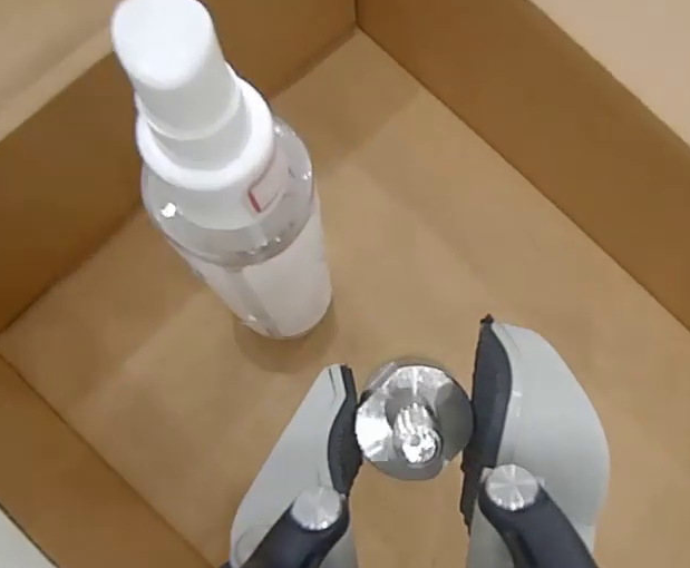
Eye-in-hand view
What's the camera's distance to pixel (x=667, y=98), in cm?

17.0 centimetres

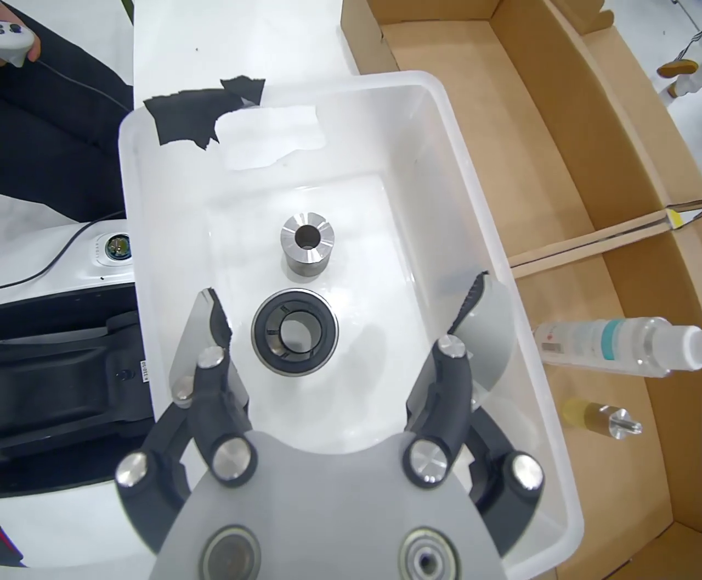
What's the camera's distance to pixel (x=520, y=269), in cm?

17.9 centimetres

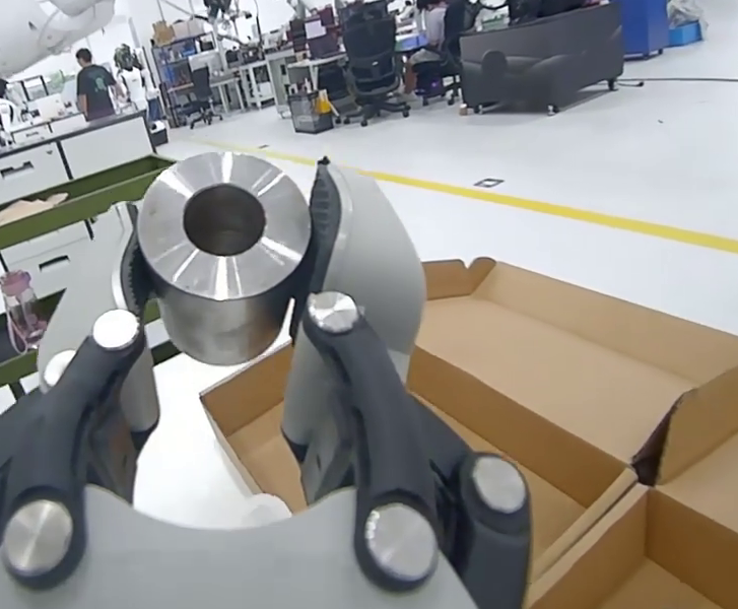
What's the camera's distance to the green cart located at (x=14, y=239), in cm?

90.7 centimetres

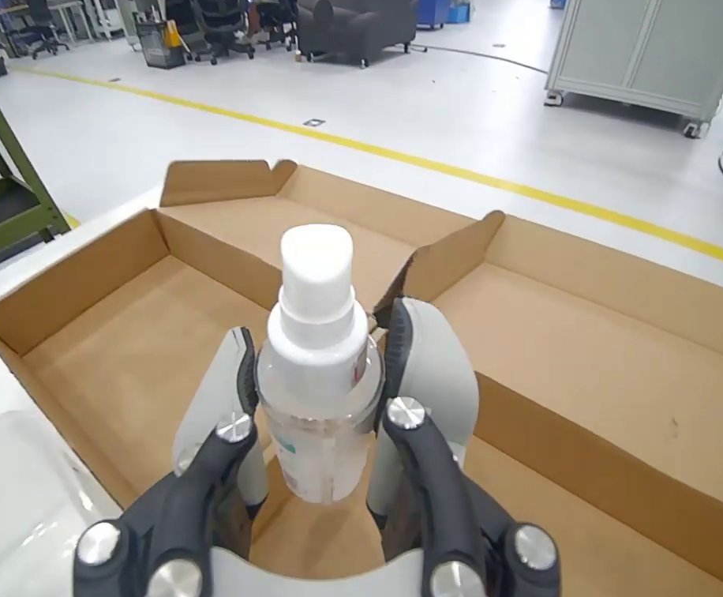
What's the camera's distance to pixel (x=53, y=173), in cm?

203.2 centimetres

